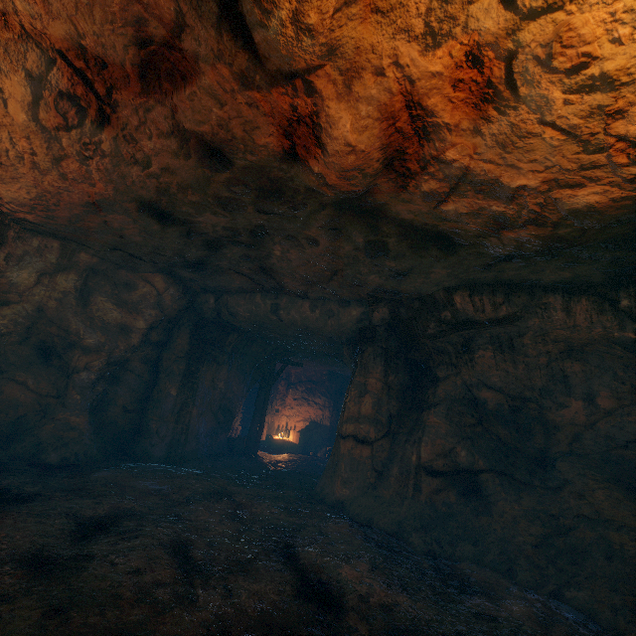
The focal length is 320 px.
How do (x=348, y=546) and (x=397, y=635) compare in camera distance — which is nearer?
(x=397, y=635)

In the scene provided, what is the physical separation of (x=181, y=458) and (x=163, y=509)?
4.32m

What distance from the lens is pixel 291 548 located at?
16.2 ft

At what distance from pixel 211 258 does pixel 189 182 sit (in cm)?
321

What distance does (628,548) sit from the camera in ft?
15.4

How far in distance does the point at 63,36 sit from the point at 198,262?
498cm

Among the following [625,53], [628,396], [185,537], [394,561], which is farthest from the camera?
[628,396]

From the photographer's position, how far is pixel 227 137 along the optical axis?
11.4ft

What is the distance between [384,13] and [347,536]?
7143 millimetres

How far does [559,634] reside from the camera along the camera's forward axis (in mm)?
3893

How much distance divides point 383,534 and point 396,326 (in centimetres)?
459

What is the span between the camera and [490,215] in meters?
3.98

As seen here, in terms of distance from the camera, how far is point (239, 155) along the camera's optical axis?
3.76 m

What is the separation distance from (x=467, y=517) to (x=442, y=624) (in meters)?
3.49

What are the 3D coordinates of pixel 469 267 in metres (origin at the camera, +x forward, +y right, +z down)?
(6.03, 2.87, -0.95)

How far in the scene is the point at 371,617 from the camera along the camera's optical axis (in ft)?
11.4

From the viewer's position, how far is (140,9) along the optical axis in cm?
277

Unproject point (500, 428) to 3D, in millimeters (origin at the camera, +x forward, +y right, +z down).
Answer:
(7359, 4220, 2564)

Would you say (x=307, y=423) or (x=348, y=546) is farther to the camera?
(x=307, y=423)

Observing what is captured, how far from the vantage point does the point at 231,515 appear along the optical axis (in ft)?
19.4

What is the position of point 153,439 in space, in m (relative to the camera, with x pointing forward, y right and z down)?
(9.32, -4.82, 3.57)

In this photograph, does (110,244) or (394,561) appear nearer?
(394,561)

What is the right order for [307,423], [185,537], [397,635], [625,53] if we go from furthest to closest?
[307,423] → [185,537] → [397,635] → [625,53]
